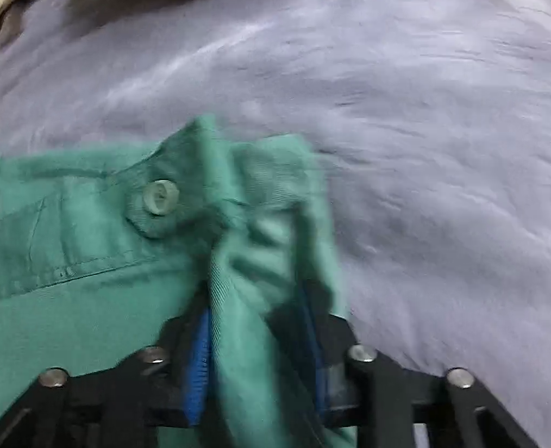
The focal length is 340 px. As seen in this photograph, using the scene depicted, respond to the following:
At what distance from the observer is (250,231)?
0.123 meters

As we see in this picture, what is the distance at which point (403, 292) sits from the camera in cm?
11.6

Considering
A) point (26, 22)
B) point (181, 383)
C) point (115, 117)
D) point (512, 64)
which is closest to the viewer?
point (181, 383)

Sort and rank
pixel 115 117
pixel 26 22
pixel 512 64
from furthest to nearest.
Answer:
pixel 26 22
pixel 115 117
pixel 512 64

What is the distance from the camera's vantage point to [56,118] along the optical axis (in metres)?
0.205

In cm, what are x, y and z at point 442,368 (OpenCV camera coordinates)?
(6.1, 5.3, 10.4)

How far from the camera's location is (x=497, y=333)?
0.102 metres

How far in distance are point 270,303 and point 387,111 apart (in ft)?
0.315

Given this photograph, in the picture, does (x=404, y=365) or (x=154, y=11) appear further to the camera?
(x=154, y=11)

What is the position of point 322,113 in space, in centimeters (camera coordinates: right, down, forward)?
(2.2, -4.9, 14.5)

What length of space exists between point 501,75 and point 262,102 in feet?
0.415

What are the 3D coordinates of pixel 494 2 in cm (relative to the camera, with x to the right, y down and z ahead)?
(14.5, -13.8, 14.7)

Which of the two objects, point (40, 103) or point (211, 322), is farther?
point (40, 103)

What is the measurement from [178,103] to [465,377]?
0.593ft

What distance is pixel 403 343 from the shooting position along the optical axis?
0.110m

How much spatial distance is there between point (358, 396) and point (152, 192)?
107 millimetres

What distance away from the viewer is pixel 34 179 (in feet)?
0.525

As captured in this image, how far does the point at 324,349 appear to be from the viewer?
0.084 m

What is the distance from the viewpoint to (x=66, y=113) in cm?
20.4

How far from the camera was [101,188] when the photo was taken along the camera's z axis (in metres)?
0.144

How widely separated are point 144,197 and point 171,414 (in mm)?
92

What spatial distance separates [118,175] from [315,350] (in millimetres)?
118
